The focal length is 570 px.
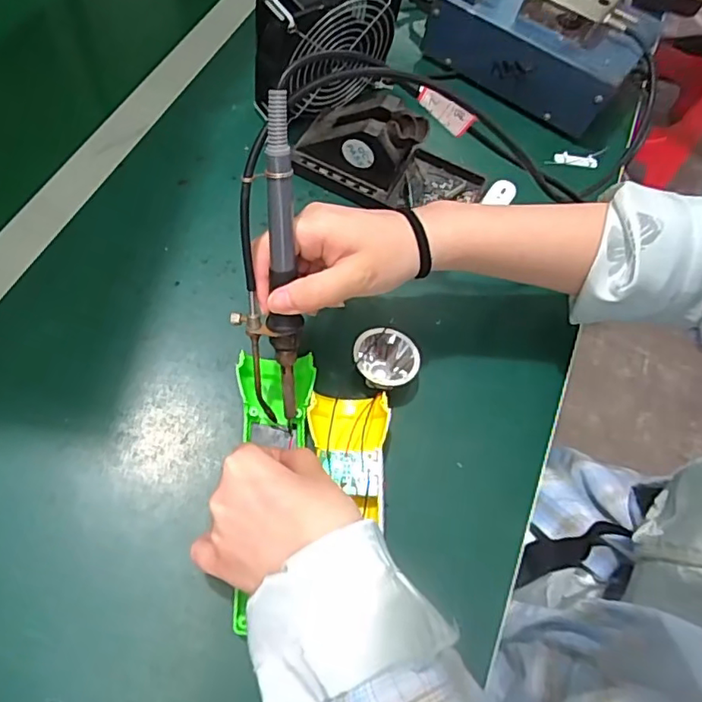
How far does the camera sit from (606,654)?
0.318 metres

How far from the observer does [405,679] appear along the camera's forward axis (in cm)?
25.0

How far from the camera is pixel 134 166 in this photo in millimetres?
448

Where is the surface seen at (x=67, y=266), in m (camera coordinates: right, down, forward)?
(-0.219, -0.066, 0.405)

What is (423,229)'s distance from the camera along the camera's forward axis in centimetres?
33.5

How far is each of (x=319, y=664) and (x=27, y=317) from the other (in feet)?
0.975

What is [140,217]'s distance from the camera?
17.03 inches

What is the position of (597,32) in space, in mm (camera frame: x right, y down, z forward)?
(214, -282, 492)

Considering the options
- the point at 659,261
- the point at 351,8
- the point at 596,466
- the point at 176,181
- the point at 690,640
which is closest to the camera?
the point at 690,640

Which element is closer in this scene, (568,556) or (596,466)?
(568,556)

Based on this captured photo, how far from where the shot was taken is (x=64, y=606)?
1.115 feet

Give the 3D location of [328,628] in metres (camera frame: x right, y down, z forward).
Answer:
(-0.012, 0.113, 0.259)

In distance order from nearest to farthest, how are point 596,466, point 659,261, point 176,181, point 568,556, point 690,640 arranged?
point 690,640 < point 659,261 < point 176,181 < point 568,556 < point 596,466

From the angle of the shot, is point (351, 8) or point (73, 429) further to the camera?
point (351, 8)

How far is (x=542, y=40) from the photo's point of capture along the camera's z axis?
48.6 cm

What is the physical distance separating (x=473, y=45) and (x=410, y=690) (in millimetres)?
503

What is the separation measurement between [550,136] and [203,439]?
0.415 metres

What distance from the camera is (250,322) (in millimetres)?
327

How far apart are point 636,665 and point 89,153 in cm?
48.0

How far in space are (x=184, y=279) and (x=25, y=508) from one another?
187 millimetres

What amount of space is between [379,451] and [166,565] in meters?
0.147

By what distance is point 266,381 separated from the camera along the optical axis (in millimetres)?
401

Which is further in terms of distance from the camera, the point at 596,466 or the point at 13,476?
the point at 596,466
